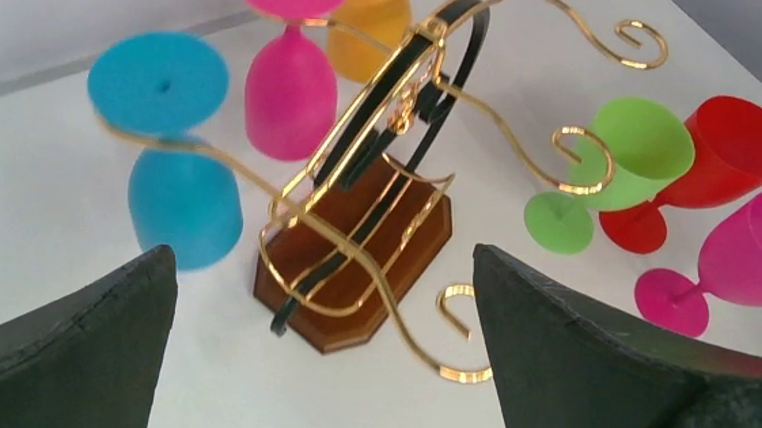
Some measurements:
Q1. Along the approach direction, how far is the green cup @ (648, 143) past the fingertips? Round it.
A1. about 0.25 metres

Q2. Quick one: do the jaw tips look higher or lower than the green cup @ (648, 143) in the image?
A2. lower

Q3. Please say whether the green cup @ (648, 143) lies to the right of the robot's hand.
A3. yes

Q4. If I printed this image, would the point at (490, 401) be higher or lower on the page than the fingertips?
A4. lower

